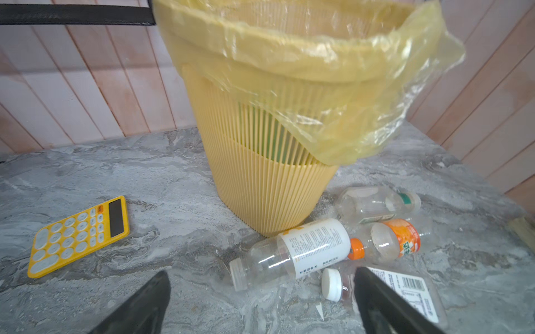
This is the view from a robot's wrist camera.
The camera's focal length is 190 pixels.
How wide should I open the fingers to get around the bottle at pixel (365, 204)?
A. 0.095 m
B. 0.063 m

B

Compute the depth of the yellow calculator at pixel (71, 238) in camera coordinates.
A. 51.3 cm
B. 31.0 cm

B

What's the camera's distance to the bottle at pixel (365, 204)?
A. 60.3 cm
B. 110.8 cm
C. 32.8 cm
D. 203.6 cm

C

